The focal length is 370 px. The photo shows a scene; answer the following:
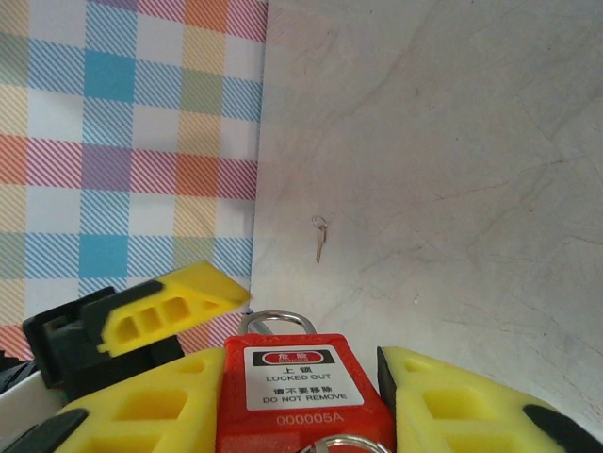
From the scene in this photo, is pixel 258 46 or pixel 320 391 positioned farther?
pixel 258 46

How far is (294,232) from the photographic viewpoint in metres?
0.591

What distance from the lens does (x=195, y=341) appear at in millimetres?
821

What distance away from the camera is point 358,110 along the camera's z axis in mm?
429

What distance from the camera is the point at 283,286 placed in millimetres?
628

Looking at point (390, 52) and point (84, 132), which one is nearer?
point (390, 52)

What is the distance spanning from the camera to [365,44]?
0.418 meters

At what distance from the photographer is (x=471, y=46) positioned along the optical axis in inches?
11.11

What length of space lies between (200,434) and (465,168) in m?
0.278

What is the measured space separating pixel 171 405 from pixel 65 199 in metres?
0.754

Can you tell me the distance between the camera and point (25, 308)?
0.686 m

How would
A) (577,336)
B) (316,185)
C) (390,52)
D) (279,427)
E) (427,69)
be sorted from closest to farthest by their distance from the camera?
(279,427)
(577,336)
(427,69)
(390,52)
(316,185)

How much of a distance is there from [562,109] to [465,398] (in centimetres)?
22.1

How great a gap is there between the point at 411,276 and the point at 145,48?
2.257 feet

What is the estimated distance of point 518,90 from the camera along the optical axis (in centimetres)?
24.5

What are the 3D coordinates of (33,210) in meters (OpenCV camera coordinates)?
(-0.486, -0.031, 0.676)

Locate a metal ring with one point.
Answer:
(343,441)

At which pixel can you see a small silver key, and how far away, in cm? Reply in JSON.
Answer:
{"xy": [320, 238], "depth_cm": 50.5}

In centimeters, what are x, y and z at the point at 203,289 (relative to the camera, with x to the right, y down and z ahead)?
(-4.1, 2.7, 16.3)
